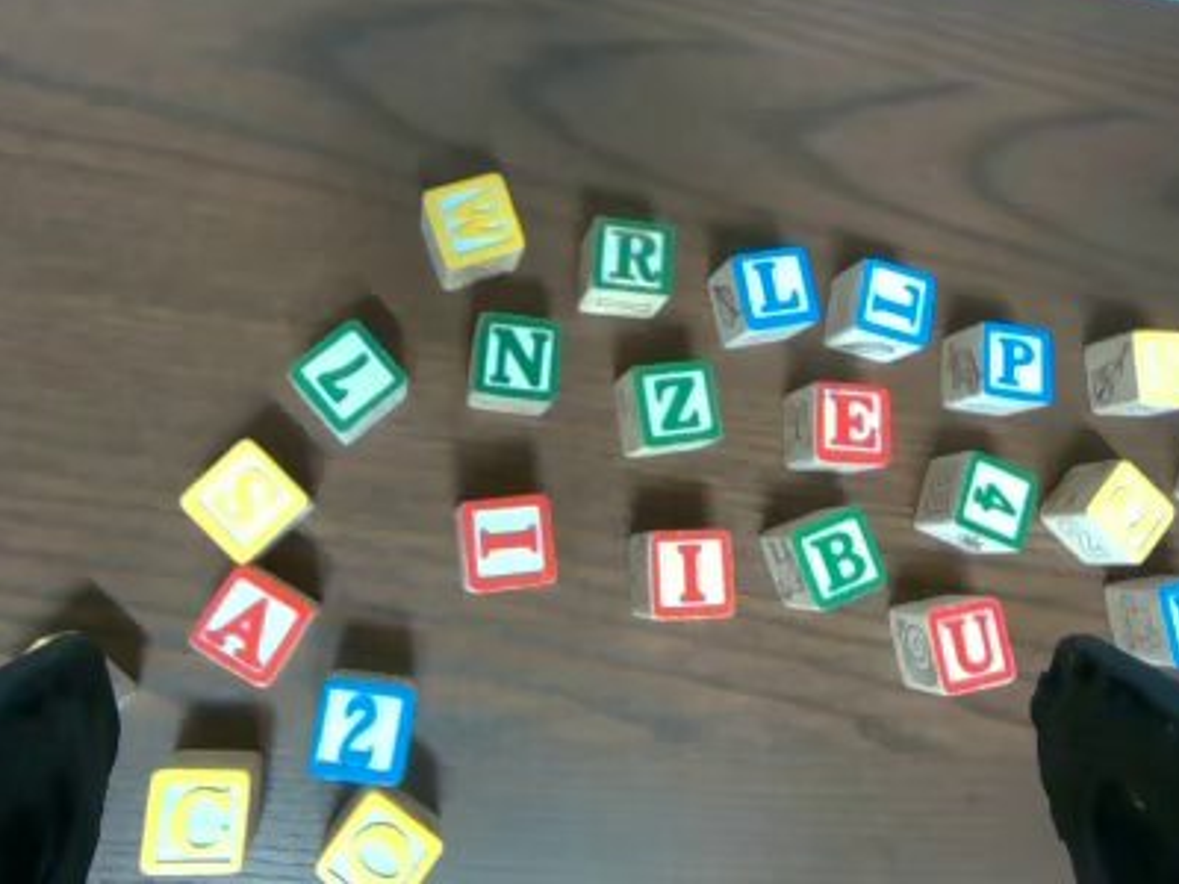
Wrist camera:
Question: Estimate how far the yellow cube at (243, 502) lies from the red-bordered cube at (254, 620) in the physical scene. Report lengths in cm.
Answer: 3.8 cm.

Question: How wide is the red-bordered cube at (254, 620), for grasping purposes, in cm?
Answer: 3.0 cm.

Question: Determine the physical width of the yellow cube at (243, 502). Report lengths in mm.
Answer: 29 mm.

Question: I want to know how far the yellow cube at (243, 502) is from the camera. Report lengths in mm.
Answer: 312 mm.

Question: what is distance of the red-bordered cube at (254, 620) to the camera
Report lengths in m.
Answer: 0.305 m.

